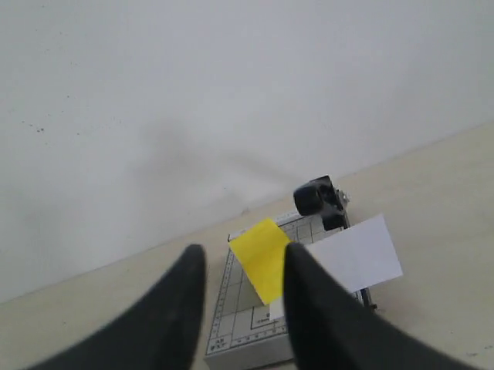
Is my end effector aligned on the handle at (316, 198) inside 1 inch? Yes or no?
=> No
What is the lateral distance, with direction, from the gripper tips to the cube at (262, 257)? Give it in inches. Reply in plain English.
=> 0.9 inches to the right, roughly.
How far must the end effector move forward until its tips are level with the handle at (316, 198)? Give it in inches. Reply in plain English.
=> Around 5.3 inches to go.
